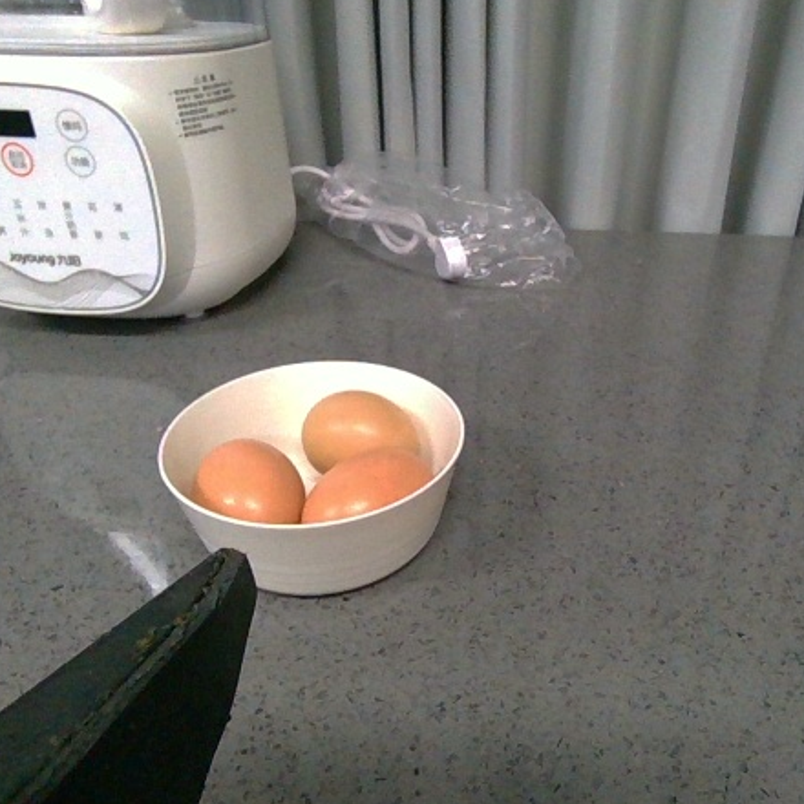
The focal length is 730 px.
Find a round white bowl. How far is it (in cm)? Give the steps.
Location: (326, 556)
Edges: (163, 478), (450, 478)
Size in the image = 450 - 163 = 287 px
Actual size ≈ 10.6 cm
Depth = focal length × actual size / size in the image = 730 × 10.6 / 287 = 27.0 cm
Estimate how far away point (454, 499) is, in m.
0.330
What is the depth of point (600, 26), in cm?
61.2
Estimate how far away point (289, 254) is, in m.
0.615
